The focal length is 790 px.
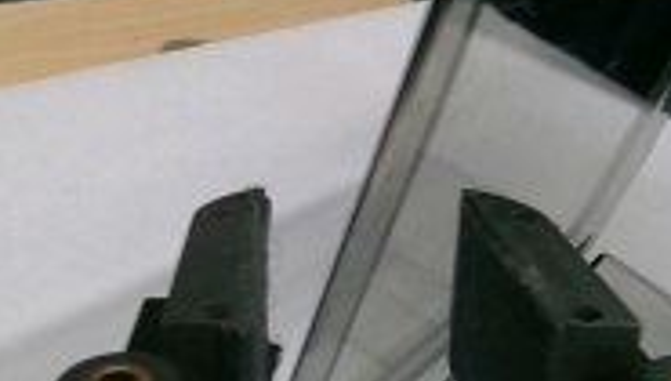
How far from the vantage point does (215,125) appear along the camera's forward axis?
0.341 meters

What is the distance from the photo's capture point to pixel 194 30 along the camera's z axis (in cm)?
45.9

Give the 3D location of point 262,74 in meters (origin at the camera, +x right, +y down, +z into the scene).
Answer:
(-0.037, -0.058, 0.394)

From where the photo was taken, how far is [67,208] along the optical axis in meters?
0.267

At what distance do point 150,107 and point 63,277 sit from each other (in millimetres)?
114

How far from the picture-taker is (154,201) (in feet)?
0.942

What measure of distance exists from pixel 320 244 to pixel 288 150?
61mm

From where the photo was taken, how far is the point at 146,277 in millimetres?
254

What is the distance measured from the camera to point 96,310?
0.236 m

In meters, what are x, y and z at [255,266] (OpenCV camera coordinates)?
(-0.009, 0.009, 0.088)

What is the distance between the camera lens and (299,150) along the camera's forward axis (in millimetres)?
348

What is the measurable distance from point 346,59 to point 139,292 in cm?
22.8

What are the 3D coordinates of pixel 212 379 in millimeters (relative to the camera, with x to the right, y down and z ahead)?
(-12, 18, 75)

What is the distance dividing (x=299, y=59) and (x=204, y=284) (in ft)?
1.137

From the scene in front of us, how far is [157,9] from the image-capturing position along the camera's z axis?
18.24 inches

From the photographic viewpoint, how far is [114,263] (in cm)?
25.4
